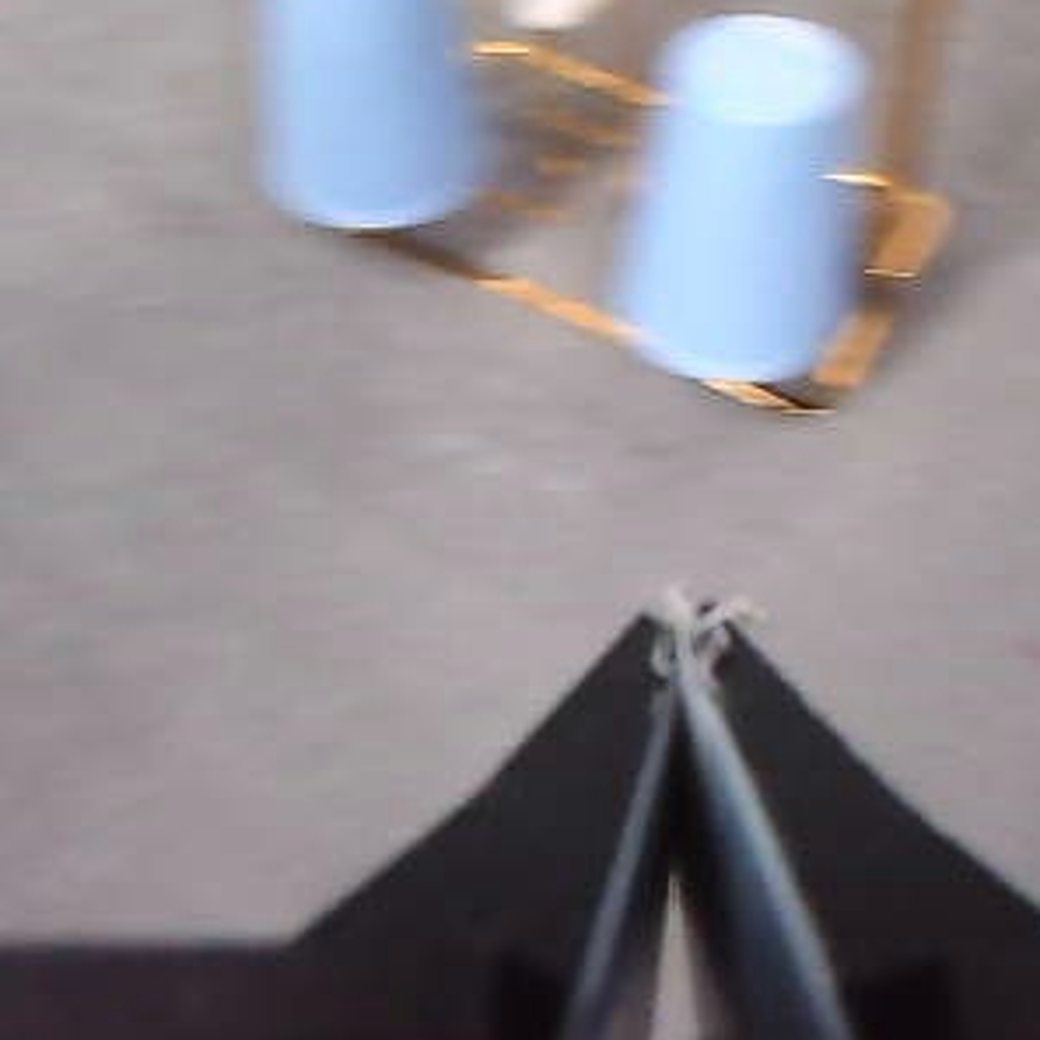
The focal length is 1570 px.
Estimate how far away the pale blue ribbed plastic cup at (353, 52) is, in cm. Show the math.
Actual span ≈ 6.9 cm
Opposite edges: (262, 54), (465, 50)
Span in the image = √((465 - 262)² + (54 - 50)²) = 203 px
Depth = focal length · actual span / span in the image = 1570 · 6.9 / 203 = 53.4 cm
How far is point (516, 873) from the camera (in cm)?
8.7
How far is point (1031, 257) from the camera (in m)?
0.645
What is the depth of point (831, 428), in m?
0.589
